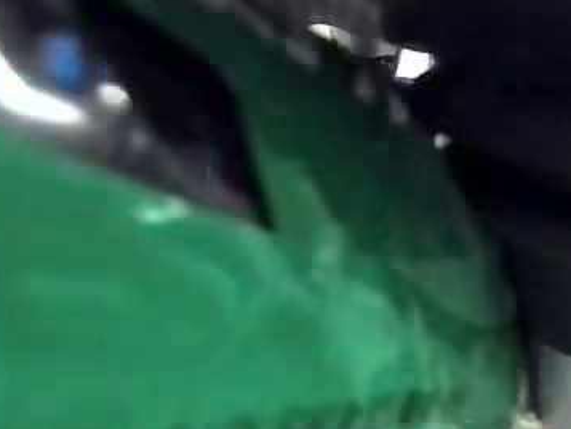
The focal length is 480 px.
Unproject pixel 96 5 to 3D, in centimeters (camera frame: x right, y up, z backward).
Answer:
(-1.8, 2.0, -4.7)

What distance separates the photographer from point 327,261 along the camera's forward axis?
2.40 inches

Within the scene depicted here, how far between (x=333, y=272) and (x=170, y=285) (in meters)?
0.02

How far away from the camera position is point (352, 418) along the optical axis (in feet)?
0.21

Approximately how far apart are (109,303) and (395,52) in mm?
66

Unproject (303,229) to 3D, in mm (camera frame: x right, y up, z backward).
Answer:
(2, -2, -59)

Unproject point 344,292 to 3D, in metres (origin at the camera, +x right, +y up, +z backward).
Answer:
(0.008, -0.010, -0.064)

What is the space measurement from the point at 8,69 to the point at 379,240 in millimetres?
48

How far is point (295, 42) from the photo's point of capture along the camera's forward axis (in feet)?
0.21

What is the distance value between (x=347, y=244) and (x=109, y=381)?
0.03 meters

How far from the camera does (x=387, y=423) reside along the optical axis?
0.07 metres

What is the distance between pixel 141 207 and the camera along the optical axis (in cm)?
4.9

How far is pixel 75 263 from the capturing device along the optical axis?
0.05m

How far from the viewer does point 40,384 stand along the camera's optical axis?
0.04m

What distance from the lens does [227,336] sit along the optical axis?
52 mm

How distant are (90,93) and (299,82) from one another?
0.083 ft

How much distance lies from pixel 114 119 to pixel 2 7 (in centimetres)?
1.3

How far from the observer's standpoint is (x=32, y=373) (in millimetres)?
44
